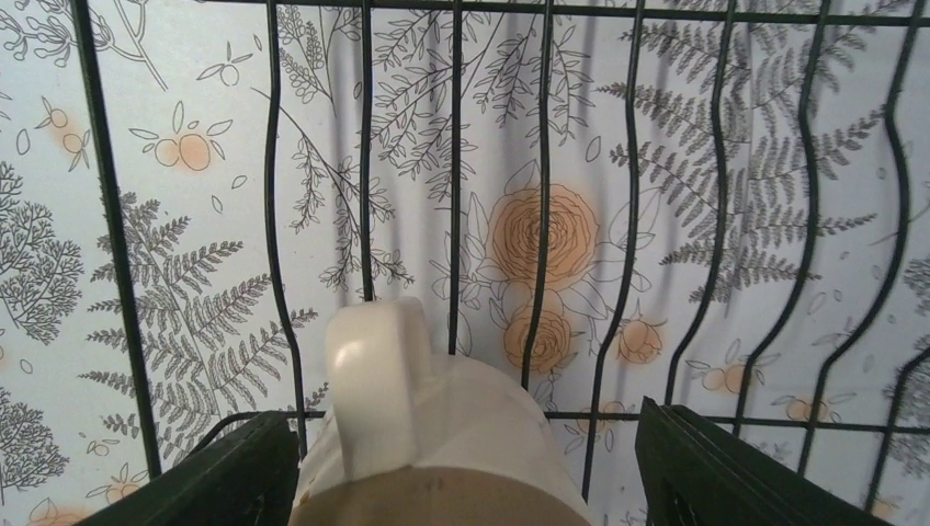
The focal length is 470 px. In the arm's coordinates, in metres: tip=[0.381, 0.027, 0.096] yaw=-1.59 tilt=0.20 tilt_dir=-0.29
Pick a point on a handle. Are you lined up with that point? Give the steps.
Handle: pixel (376, 329)
Going straight down, the gripper lands at: (467, 299)
Gap right in the picture ≈ -0.020 m
Gap up in the picture ≈ 0.020 m (measured parallel to the ground, though from here the point appears below the landing spot)
Picture right, in the arm's axes = (cos(yaw), sin(yaw)) = (cos(-1.59), sin(-1.59)) = (-0.019, -1.000)
Picture up, in the arm's axes = (-sin(yaw), cos(yaw)) = (1.000, -0.019)
Move = gap right · picture right + gap up · picture up = -0.020 · (-0.019, -1.000) + 0.020 · (1.000, -0.019) = (0.020, 0.020) m
Target = tip + move = (0.381, 0.027) + (0.020, 0.020) = (0.401, 0.047) m
Distance to move = √(0.020² + 0.020²) = 0.028 m
Lined up (within 0.02 m)? 0.028 ≥ 0.02, so no
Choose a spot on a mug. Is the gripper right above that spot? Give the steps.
Mug: pixel (431, 411)
Going straight down, the gripper lands at: (467, 299)
Gap right in the picture ≈ -0.010 m
Gap up in the picture ≈ -0.006 m
Picture right, in the arm's axes = (cos(yaw), sin(yaw)) = (cos(-1.59), sin(-1.59)) = (-0.019, -1.000)
Picture up, in the arm's axes = (-sin(yaw), cos(yaw)) = (1.000, -0.019)
Move = gap right · picture right + gap up · picture up = -0.010 · (-0.019, -1.000) + (-0.006) · (1.000, -0.019) = (-0.006, 0.010) m
Target = tip + move = (0.381, 0.027) + (-0.006, 0.010) = (0.375, 0.037) m
Distance to move = √((-0.006)² + 0.010²) = 0.012 m
Lined up (within 0.02 m)? 0.012 < 0.02, so yes
